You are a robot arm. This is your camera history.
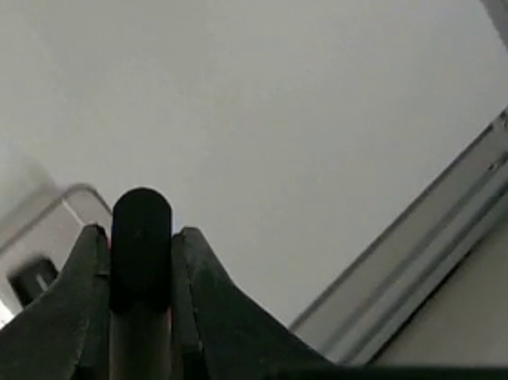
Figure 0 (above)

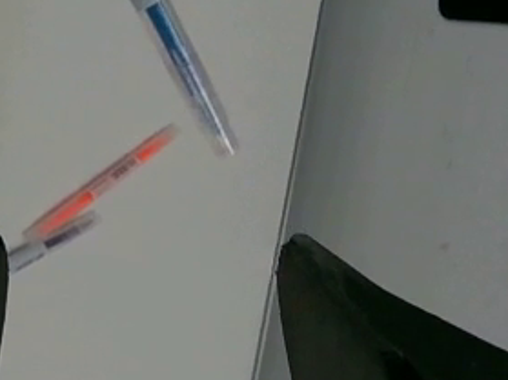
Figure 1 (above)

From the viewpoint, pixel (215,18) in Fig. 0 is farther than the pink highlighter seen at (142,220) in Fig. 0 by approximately thirty centimetres.
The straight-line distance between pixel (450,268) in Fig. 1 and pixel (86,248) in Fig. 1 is thirty-eight centimetres.
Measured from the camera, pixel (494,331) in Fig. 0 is fifty-three centimetres away.
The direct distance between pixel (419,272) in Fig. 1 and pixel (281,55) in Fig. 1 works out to twenty-five centimetres.
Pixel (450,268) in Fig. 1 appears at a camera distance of seventy centimetres.
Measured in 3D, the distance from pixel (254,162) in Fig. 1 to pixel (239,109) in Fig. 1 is six centimetres.
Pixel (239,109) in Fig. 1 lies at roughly sixty centimetres from the camera.
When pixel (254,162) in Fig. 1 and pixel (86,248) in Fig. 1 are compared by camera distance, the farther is pixel (254,162) in Fig. 1.
